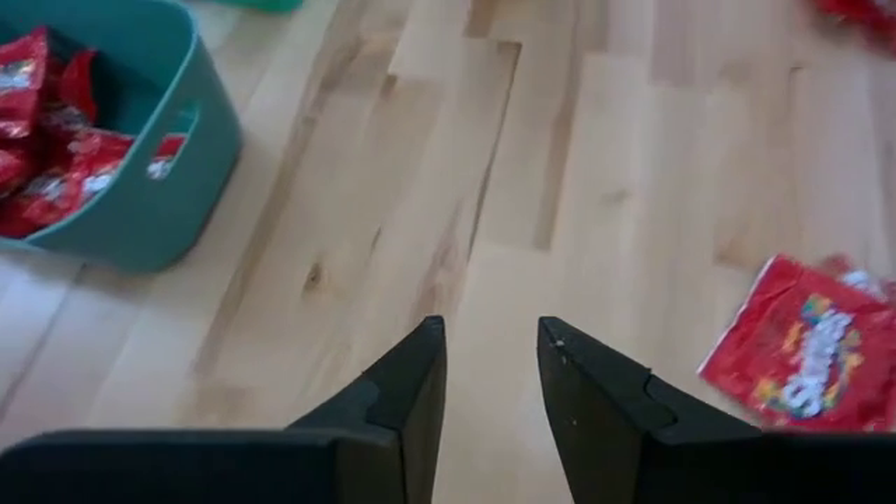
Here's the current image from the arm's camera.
[request] For a person standing where the camera is and facing the same way, which hand, right or left, is farther from the red packet at [25, 53]?
(A) left (B) right
[reply] (B) right
[request] Is the red packet at [25, 53] in the direction the gripper goes when it moves right in the camera image?
(A) no (B) yes
[reply] (A) no
[request] Suppose the left side of the image were blacked out. Would the part of the teal bin at [132, 231] be hidden?
(A) yes (B) no
[reply] (A) yes
[request] Pushing it toward the image centre, which direction does the teal bin at [132, 231] go: left or right?
(A) left (B) right
[reply] (B) right
